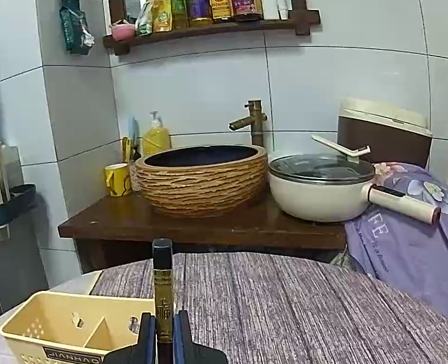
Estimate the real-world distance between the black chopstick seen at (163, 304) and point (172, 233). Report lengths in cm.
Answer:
It comes to 76.1 centimetres.
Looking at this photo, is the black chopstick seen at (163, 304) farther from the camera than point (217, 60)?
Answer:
No.
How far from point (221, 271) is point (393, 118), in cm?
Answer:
About 68.7 centimetres.
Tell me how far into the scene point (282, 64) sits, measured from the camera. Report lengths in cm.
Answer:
114.9 centimetres, roughly.
